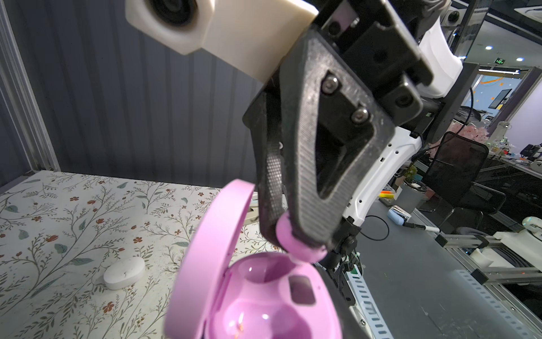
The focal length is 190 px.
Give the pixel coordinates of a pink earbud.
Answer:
(299, 249)

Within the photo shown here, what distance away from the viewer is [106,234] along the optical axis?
0.413 metres

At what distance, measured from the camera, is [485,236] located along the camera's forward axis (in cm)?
70.0

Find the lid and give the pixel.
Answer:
[205,249]

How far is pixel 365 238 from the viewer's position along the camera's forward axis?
0.583 metres

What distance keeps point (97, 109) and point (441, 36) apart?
737mm

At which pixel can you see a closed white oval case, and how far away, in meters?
[124, 273], 0.332 meters

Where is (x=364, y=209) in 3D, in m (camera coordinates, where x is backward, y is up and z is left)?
(-0.377, -0.075, -0.185)

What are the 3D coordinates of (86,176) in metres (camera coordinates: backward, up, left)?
(-0.539, -0.019, 0.525)

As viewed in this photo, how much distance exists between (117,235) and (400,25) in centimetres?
55.1

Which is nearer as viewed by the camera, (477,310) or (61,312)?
(61,312)

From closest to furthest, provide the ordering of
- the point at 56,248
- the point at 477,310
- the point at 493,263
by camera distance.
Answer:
1. the point at 56,248
2. the point at 477,310
3. the point at 493,263

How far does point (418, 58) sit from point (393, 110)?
0.020 meters

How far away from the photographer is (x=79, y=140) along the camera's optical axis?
21.80 inches

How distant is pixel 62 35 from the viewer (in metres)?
0.439

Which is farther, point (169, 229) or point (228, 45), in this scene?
point (169, 229)

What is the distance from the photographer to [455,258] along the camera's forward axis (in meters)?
0.608

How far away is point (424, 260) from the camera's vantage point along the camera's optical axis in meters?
0.561

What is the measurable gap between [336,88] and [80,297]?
1.555 feet

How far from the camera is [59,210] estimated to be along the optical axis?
1.427 ft
